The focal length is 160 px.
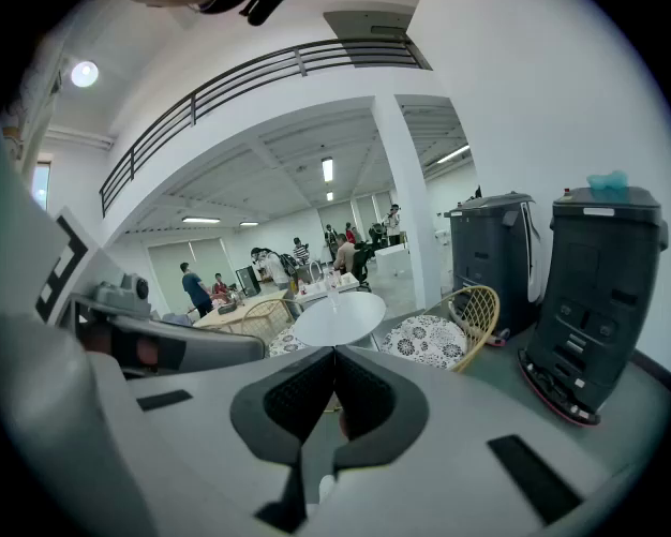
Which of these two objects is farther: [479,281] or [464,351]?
[479,281]

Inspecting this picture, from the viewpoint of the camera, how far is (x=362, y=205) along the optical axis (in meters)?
5.157

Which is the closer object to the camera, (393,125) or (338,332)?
(338,332)

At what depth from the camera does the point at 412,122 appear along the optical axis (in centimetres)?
203.1

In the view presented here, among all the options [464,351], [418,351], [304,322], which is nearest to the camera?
[464,351]

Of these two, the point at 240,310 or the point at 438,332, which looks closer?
the point at 438,332

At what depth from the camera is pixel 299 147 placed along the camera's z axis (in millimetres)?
2248

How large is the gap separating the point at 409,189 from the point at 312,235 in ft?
13.846

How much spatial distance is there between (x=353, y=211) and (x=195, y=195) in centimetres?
436.5

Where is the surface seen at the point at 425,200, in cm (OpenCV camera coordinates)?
(84.2, -63.6, 135.2)

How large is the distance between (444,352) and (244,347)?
2.499 ft

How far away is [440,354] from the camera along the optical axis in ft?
1.887

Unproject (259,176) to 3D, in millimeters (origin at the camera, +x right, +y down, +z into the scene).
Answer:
(-1497, -1823, 2800)

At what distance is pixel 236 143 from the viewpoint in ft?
4.520

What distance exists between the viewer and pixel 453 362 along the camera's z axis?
50.2 cm

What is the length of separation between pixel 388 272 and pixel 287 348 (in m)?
3.172

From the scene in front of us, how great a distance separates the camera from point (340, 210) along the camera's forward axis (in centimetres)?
521.6

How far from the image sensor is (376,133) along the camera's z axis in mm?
2224

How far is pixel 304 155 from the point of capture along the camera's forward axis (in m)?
2.549

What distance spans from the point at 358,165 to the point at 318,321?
3911 millimetres

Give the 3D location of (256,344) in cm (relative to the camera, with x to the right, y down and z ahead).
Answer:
(-6.9, 6.7, 12.8)

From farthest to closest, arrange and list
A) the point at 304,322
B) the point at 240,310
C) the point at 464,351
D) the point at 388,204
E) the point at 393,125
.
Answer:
1. the point at 388,204
2. the point at 240,310
3. the point at 393,125
4. the point at 304,322
5. the point at 464,351

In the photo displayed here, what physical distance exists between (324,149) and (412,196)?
204.4 cm
